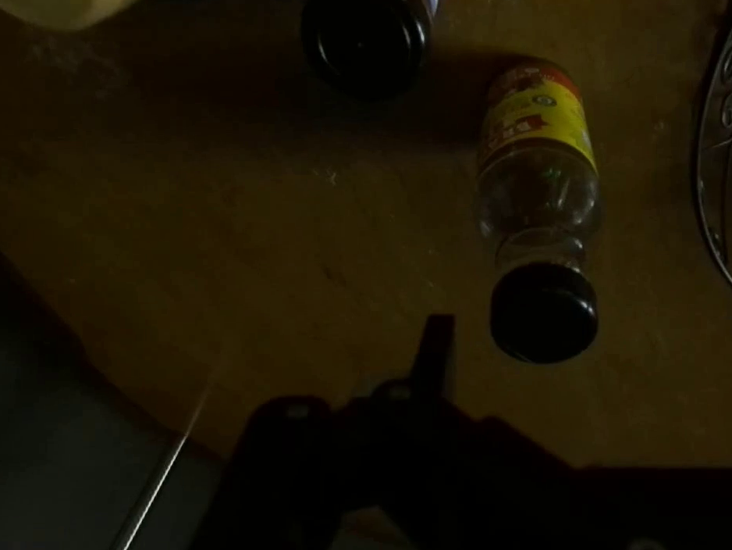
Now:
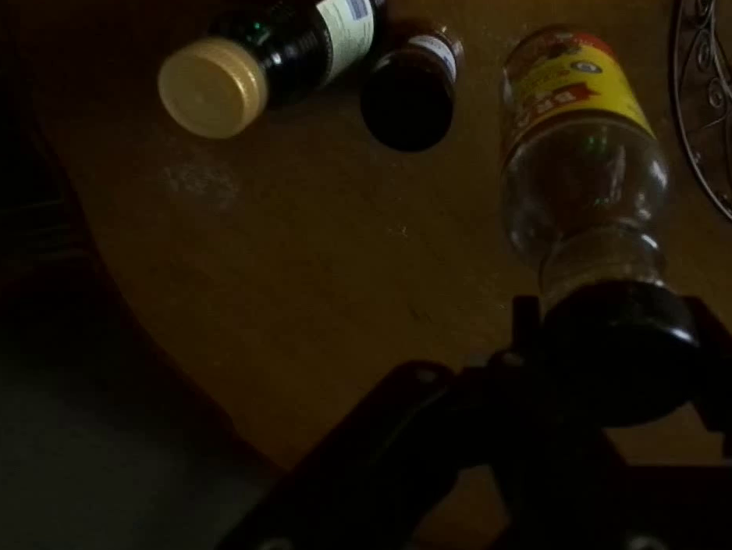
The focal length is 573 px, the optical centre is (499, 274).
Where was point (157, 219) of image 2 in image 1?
[8, 91]
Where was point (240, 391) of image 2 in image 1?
[99, 317]
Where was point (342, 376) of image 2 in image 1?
[229, 324]
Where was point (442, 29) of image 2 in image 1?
out of view
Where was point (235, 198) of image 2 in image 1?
[120, 90]
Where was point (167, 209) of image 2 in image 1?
[24, 82]
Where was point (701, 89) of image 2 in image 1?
[718, 99]
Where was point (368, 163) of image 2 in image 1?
[303, 88]
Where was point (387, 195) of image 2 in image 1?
[320, 133]
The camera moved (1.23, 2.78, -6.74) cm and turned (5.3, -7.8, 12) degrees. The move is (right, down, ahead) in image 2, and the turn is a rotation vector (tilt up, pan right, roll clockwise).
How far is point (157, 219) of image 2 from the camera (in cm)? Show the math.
Same point in image 1: (8, 91)
Lens distortion: small
With the camera's turn undone = (8, 91) rotated by (-5.3, 7.8, -12) degrees = (118, 248)
Disparity in x = 118 − 157 = -39 px
Pixels from centre = 118 − 499 = -381 px
Depth = (focal length × move right − pixels from centre × move ahead) ÷ disparity = (573 × 1.23 − (-381) × (-6.74)) ÷ (-39) = (704.79 − 2567.94) ÷ (-39) = -1863.15 ÷ (-39) = 47.8 cm
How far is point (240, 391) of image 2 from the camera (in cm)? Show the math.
Same point in image 1: (99, 317)
Lens distortion: small
With the camera's turn undone = (99, 317) rotated by (-5.3, 7.8, -12) degrees = (221, 435)
Disparity in y = 435 − 391 = 44 px
Pixels from centre = 435 − 274 = 161 px
Depth = (focal length × move down − pixels from centre × move ahead) ÷ disparity = (573 × 2.78 − 161 × (-6.74)) ÷ 44 = (1592.94 − (-1085.14)) ÷ 44 = 2678.08 ÷ 44 = 60.9 cm
